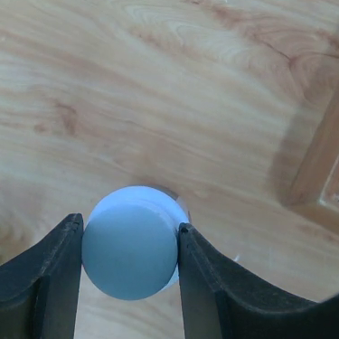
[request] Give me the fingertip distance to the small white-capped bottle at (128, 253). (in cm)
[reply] approximately 1.7 cm
